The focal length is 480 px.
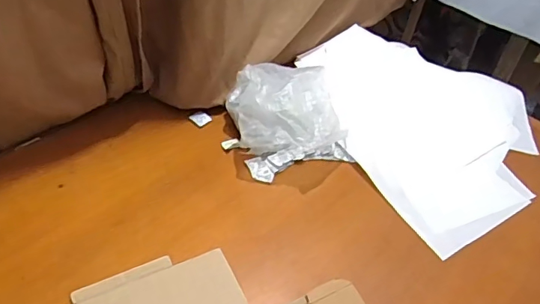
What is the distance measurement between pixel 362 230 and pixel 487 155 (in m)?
0.343

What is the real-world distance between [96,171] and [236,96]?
25.5 cm

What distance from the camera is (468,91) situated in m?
0.962

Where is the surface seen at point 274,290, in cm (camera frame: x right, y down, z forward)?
(0.7, 18.5, 65.5)

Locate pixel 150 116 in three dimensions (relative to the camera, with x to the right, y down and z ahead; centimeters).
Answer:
(-21.1, -6.4, 85.4)

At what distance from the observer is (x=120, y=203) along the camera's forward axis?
2.420ft

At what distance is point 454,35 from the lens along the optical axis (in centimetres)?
176.9

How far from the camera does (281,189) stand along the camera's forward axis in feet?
2.532

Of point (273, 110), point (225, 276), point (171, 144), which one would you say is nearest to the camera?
point (225, 276)

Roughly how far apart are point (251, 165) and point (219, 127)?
104 mm

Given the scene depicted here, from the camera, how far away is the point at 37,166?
2.520 ft

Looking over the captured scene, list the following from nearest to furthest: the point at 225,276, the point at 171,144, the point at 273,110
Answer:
the point at 225,276, the point at 273,110, the point at 171,144

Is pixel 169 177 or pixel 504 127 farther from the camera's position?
pixel 504 127

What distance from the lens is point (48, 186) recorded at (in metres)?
0.741

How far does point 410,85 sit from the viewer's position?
106.6 cm

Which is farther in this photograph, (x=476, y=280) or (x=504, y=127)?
(x=504, y=127)

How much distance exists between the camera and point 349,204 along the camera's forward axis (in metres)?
0.756

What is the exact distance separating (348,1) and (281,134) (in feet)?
1.424

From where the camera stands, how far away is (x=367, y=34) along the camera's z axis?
110.0cm

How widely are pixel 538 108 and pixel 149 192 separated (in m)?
1.447

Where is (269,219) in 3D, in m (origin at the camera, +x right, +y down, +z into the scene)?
(-0.001, 0.101, 0.725)

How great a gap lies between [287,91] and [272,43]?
20.1 centimetres
